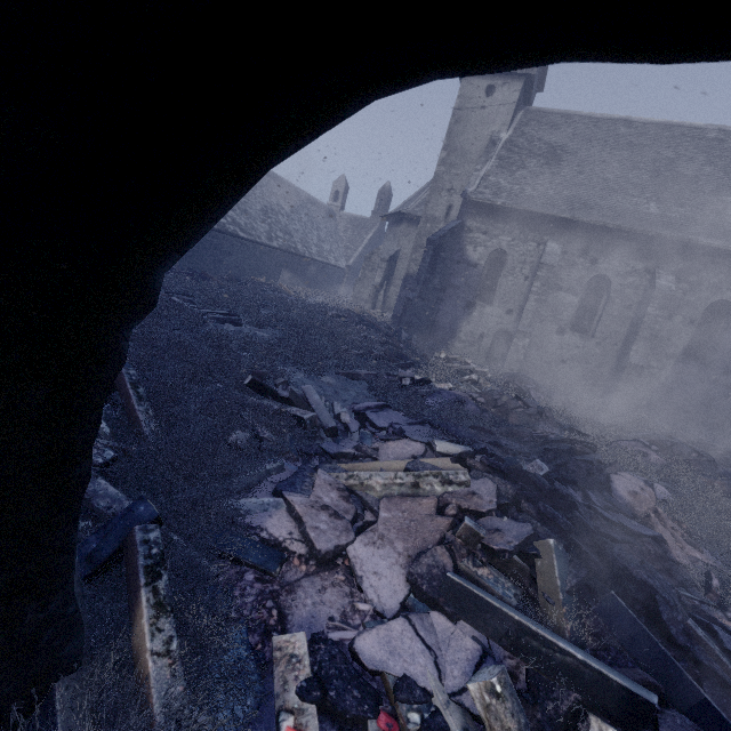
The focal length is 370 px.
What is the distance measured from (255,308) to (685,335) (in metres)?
17.0

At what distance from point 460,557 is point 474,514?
1.94ft

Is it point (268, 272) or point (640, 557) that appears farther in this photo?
point (268, 272)

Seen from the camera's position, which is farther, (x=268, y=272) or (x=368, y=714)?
(x=268, y=272)

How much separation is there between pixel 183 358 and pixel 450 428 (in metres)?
4.84

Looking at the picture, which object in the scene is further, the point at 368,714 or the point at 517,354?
the point at 517,354

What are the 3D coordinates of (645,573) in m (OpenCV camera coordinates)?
(2.30, 1.71, 3.00)

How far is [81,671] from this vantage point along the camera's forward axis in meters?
1.75

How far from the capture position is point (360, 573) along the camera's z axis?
3094 mm

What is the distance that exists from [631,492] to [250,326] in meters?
10.1

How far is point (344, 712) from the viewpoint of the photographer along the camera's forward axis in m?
2.05

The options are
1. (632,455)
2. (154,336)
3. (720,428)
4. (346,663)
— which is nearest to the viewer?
(346,663)

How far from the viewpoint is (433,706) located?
2246 millimetres

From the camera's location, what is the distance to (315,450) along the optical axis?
473 centimetres

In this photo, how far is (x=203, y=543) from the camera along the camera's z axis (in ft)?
8.87

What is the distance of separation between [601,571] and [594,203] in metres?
17.2

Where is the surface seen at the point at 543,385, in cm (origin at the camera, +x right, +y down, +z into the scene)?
(681, 77, 1401)

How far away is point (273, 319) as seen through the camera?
12.8 metres

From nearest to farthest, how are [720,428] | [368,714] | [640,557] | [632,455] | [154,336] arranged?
[368,714] < [640,557] < [154,336] < [632,455] < [720,428]

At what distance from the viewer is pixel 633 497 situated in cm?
520

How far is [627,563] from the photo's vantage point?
3049 mm

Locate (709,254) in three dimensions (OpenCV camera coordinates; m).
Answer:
(13.42, -4.34, 14.24)

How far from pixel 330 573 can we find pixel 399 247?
24.2 metres
